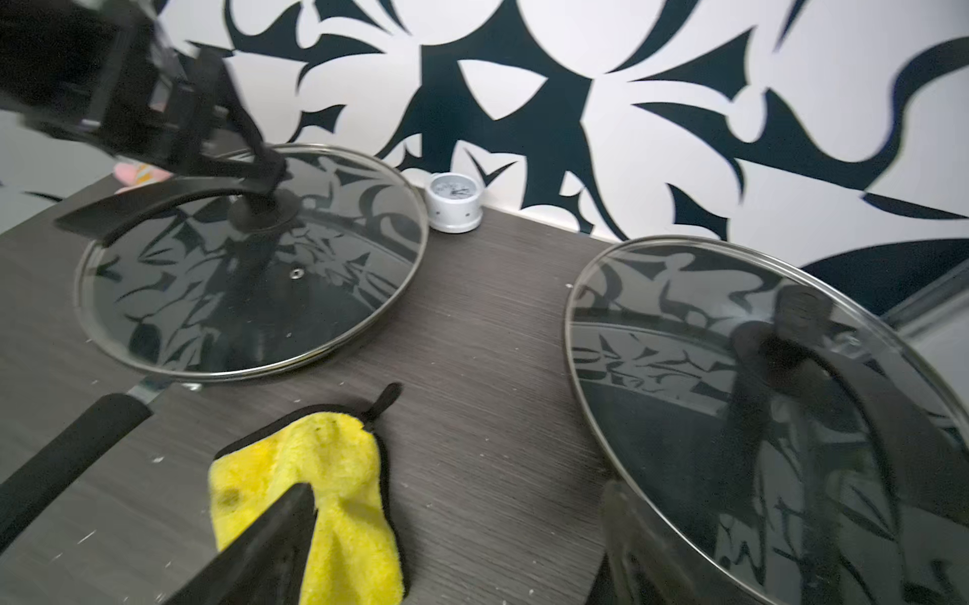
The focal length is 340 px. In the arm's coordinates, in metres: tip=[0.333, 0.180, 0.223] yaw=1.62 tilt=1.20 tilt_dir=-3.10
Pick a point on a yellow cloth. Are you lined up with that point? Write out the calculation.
Yellow cloth: pixel (324, 452)
Going straight down, the gripper lands at: (467, 582)
Error right in the picture ≈ -0.114 m
Error up in the picture ≈ 0.073 m
Picture right, in the arm's axes = (cos(yaw), sin(yaw)) = (cos(1.62), sin(1.62)) = (-0.049, 0.999)
Picture up, in the arm's axes = (-sin(yaw), cos(yaw)) = (-0.999, -0.049)
Move = error right × picture right + error up × picture up = -0.114 × (-0.049, 0.999) + 0.073 × (-0.999, -0.049) = (-0.067, -0.117) m
Target = tip + move = (0.333, 0.180) + (-0.067, -0.117) = (0.266, 0.063) m
Distance to move = √((-0.067)² + (-0.117)²) = 0.135 m
Lined up (within 0.02 m)? 0.135 ≥ 0.02, so no
